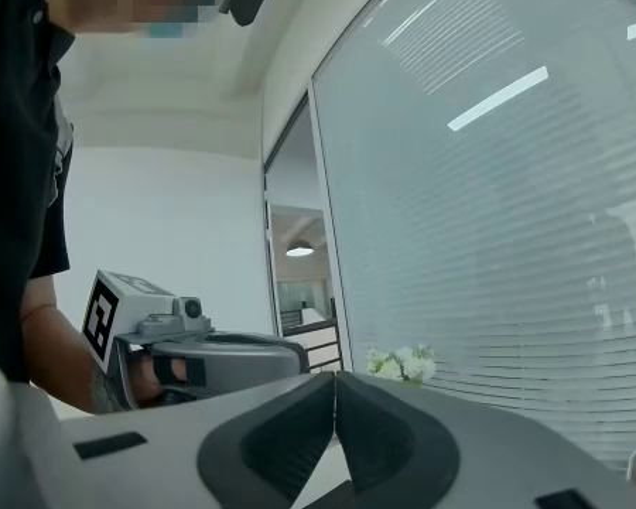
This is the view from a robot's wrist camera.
Input: How far does the camera sit from pixel column 216, row 238?
A: 1368 cm
B: 157 cm
C: 665 cm
D: 323 cm
Output: B: 157 cm
Input: Now find how far pixel column 269, row 170 is from pixel column 304, row 265.
A: 247 cm
B: 476 cm
C: 128 cm
D: 916 cm
Output: A: 247 cm
Input: Is distance camera to pixel column 187, row 252 smaller than 100 cm?
A: No
B: Yes
Output: A: No
Input: Can you see whether pixel column 163, row 304 or pixel column 486, row 255 is farther from the camera?
A: pixel column 486, row 255
B: pixel column 163, row 304
Output: A: pixel column 486, row 255
Input: Please tell me whether pixel column 304, row 265 or pixel column 269, row 170 is farther from the camera.
A: pixel column 304, row 265
B: pixel column 269, row 170
Output: A: pixel column 304, row 265
Input: How far is pixel column 368, row 266 from me, looking through this camera?
A: 39 cm
B: 117 cm
C: 67 cm
D: 22 cm
Output: C: 67 cm
